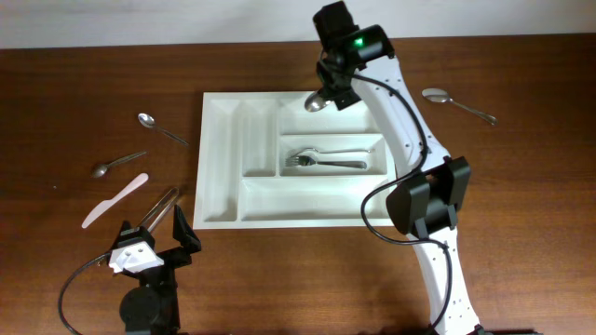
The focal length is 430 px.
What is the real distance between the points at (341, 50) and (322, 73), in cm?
17.5
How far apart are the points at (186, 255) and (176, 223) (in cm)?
5.9
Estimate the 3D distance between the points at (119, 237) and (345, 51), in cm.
48.6
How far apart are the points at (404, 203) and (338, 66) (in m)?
0.22
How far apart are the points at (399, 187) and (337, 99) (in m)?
0.28
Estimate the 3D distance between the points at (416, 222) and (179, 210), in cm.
40.6
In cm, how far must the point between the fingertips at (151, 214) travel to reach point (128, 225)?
4.8
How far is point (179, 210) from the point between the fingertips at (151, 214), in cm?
5.4
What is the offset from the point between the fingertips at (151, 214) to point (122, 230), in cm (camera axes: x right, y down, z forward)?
-4.4, 2.6, -1.9
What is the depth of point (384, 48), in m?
0.62
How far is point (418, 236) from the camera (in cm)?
61.4
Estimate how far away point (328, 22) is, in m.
0.69
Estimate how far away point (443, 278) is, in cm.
64.2
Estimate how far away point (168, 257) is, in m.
0.69
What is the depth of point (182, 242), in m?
0.71
